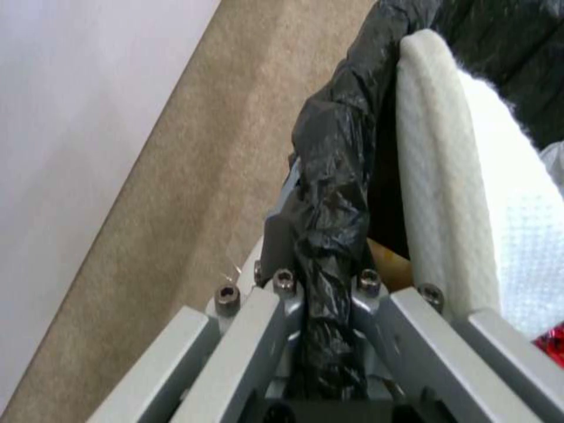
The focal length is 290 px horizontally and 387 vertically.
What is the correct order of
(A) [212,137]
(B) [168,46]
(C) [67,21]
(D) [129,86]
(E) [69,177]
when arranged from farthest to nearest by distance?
1. (A) [212,137]
2. (B) [168,46]
3. (D) [129,86]
4. (E) [69,177]
5. (C) [67,21]

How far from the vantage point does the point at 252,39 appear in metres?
0.670

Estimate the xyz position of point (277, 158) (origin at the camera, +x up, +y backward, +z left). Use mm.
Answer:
(77, -576, 12)

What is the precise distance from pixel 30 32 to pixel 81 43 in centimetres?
5.7

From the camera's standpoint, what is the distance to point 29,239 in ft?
0.972

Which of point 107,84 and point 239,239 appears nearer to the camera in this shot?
point 107,84

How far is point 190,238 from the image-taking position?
1.566 feet

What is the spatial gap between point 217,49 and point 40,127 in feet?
1.415

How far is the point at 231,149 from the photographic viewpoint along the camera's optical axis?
1.822 feet

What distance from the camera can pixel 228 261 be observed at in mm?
481

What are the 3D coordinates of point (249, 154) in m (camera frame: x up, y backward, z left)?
(0.082, -0.563, 0.065)

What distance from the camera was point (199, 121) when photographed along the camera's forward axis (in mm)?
558

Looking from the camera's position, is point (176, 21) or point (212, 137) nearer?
point (176, 21)

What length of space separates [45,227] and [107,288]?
0.131 metres

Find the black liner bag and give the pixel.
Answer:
[329,194]

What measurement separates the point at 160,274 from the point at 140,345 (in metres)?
0.081

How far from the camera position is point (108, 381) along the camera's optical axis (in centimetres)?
38.5

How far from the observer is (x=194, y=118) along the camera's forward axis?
557 millimetres
